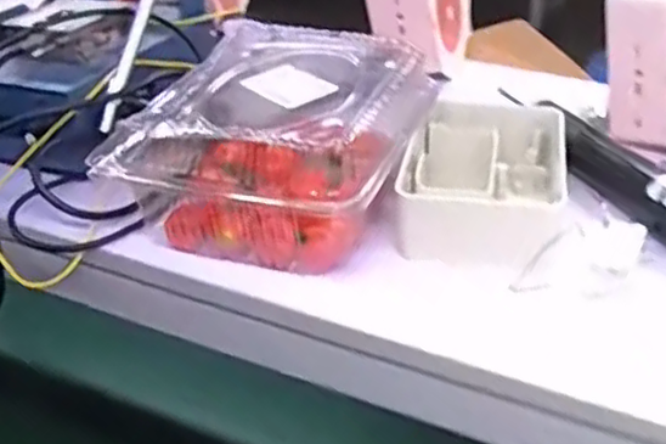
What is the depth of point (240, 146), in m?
0.504
